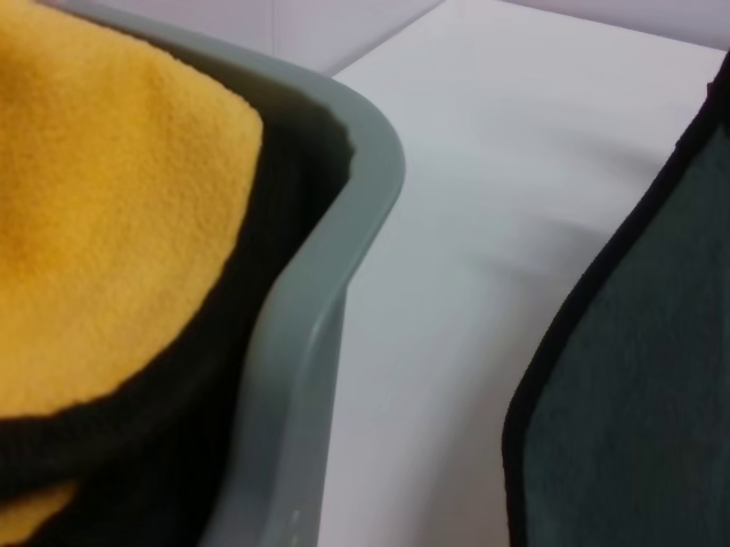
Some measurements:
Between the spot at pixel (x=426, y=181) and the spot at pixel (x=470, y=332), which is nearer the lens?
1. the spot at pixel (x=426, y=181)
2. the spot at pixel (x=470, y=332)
2.
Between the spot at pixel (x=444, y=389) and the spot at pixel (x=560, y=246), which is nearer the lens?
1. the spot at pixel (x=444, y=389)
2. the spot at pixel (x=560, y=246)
1.
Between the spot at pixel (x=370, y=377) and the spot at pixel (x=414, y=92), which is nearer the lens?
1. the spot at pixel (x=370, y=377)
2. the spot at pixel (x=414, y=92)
1.
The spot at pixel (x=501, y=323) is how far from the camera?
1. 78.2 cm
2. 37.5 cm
2.
